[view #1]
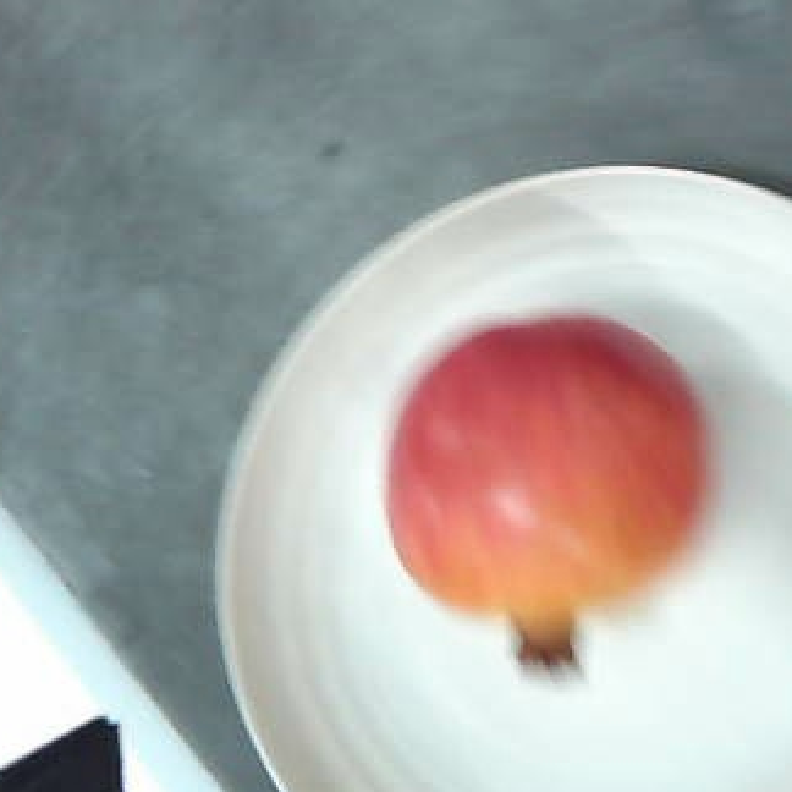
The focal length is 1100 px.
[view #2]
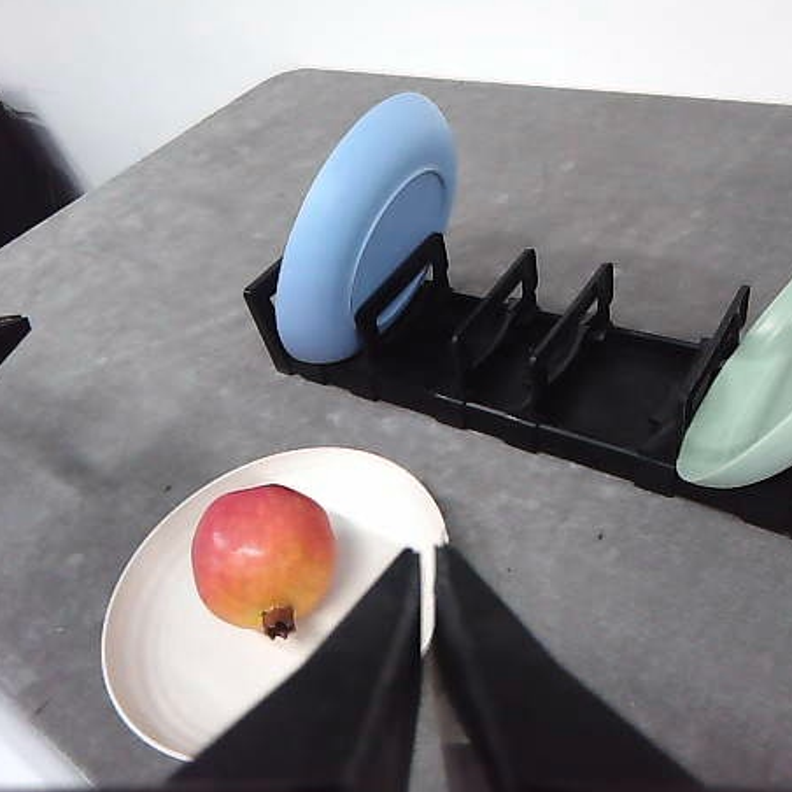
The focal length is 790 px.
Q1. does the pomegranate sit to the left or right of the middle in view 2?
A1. Left

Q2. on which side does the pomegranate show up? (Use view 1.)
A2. Right

